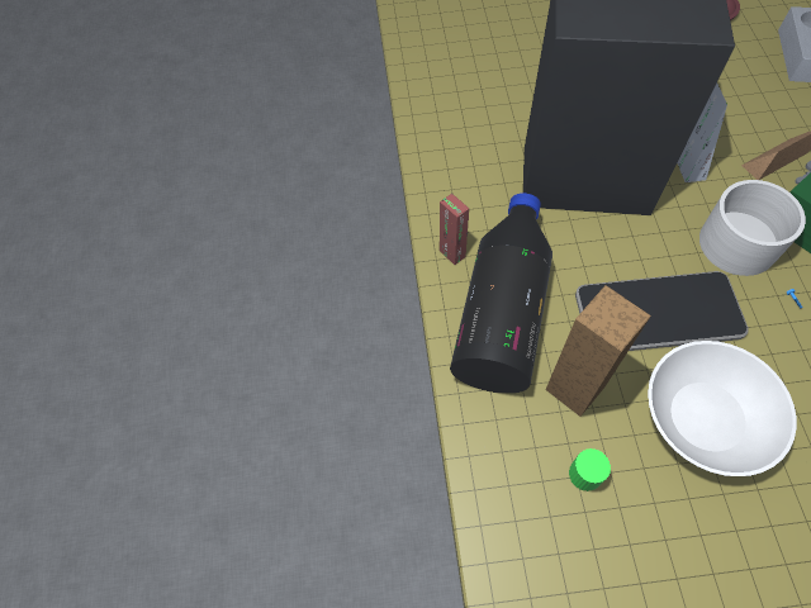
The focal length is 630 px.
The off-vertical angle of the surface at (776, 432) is 35 deg.
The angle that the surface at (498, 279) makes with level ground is 16 deg.
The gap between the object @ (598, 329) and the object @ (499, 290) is 0.6 inches.
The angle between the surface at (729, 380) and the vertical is 52 deg.
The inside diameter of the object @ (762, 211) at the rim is 2.7 inches.
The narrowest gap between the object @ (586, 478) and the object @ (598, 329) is 1.4 inches.
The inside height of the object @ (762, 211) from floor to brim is 1.8 inches.
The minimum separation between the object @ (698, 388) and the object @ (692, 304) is 0.8 inches.
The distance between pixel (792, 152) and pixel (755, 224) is 3.7 inches.
